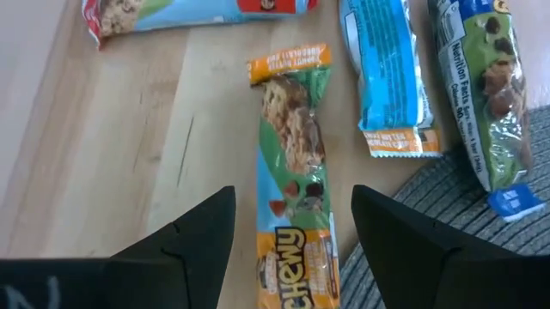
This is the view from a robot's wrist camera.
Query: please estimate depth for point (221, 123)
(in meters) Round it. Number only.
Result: 0.14
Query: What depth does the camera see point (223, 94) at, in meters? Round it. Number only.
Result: 0.15
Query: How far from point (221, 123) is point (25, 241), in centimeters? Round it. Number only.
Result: 11
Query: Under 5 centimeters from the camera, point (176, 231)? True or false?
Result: False
